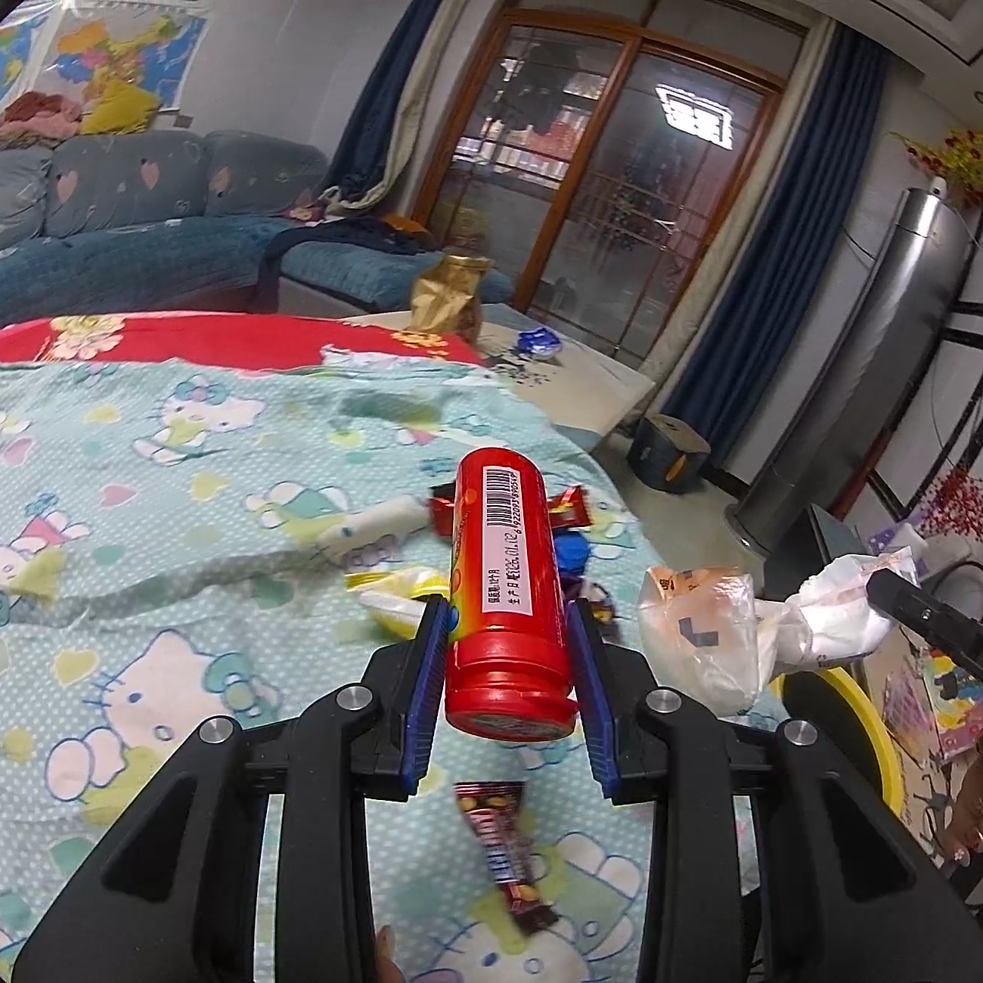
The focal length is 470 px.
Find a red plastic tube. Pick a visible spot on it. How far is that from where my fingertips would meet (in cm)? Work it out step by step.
Where the fingertips would meet: pixel (508, 617), depth ≈ 13.1 cm
Red plastic tube: pixel (506, 575), depth ≈ 11.8 cm
Forward = object depth - fingertip depth = 11.8 - 13.1 = -1.3 cm
Right of the fingertips ≈ -0.1 cm
Down from the fingertips ≈ -1.5 cm
Distance = √(forward² + right² + down²) = √((-1.3)² + (-0.1)² + (-1.5)²) = 2.0 cm
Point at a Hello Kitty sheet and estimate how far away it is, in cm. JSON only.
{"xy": [135, 529], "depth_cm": 21.6}
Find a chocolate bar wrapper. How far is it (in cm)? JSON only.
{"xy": [502, 840], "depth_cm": 16.5}
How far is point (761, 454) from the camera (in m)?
2.073
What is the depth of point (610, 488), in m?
0.492
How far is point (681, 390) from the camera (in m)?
2.029
